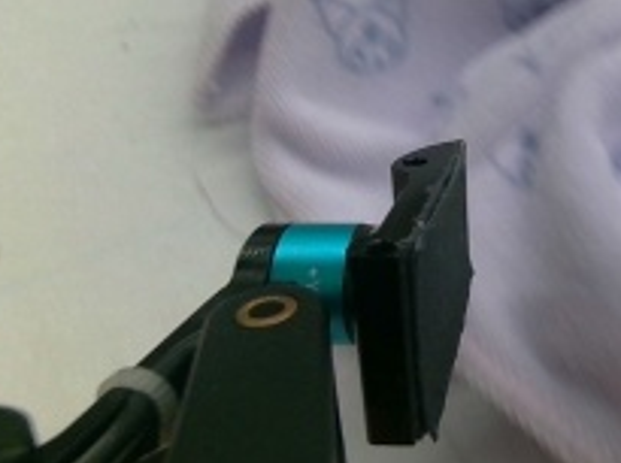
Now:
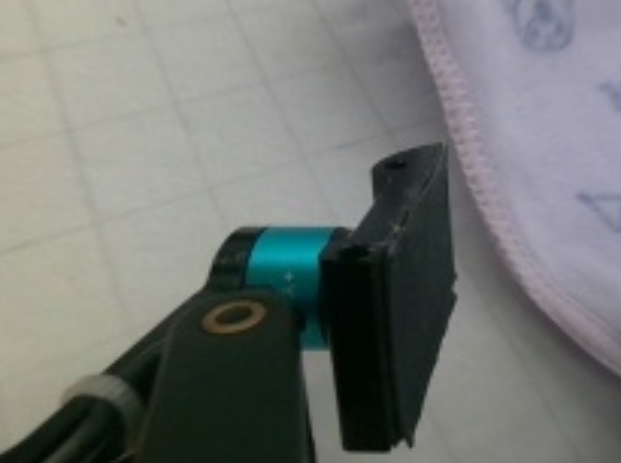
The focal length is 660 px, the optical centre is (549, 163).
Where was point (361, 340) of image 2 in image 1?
on the gripper
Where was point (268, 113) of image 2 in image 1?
out of view
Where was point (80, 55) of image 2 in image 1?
out of view
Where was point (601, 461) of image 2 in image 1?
out of view
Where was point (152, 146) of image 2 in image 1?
out of view
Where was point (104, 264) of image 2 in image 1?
out of view
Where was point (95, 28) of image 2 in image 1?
out of view
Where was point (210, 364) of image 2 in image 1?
on the gripper
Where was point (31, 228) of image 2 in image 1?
out of view
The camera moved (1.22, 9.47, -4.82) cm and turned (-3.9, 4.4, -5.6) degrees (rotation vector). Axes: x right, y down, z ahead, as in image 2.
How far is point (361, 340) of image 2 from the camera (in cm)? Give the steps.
In image 1: it moves with the camera, so can't triangulate
Depth by eye ~ 6.7 cm
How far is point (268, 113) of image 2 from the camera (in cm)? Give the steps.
In image 1: out of view, so can't triangulate
Depth by eye ~ 14.8 cm
